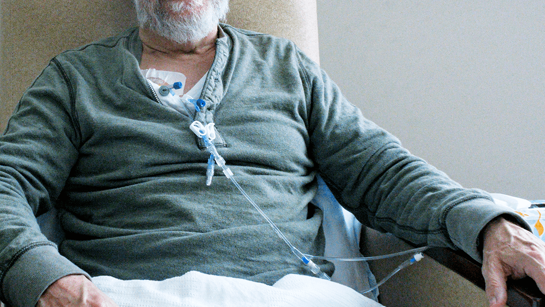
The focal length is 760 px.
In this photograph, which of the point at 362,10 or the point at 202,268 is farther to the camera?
the point at 362,10

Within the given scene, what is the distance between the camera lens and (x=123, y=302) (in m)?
0.98

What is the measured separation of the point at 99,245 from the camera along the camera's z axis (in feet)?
3.85

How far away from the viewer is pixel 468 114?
1868 millimetres

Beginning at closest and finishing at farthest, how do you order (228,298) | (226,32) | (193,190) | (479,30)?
(228,298), (193,190), (226,32), (479,30)

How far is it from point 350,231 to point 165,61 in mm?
467

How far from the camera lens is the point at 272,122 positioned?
132 cm

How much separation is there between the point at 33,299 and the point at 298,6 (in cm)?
86

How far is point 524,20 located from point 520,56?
8 cm

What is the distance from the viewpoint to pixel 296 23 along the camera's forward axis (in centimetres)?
153

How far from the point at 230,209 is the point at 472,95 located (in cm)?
88

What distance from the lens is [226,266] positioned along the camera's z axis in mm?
1158

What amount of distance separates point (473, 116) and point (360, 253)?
0.64m

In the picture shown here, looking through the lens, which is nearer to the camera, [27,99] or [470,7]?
[27,99]

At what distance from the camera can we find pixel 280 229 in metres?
1.23

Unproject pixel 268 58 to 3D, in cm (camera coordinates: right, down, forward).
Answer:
(-1, -18, 141)

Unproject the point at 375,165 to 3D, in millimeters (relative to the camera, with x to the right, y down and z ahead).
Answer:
(175, 20, 1307)

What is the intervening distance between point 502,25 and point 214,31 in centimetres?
74

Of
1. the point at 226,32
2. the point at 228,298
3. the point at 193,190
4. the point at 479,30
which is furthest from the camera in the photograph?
the point at 479,30

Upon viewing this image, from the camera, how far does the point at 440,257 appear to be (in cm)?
116

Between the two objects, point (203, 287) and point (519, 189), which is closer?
point (203, 287)

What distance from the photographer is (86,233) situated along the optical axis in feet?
3.97

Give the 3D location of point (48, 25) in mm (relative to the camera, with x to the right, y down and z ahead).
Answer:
(-433, -247, 1431)
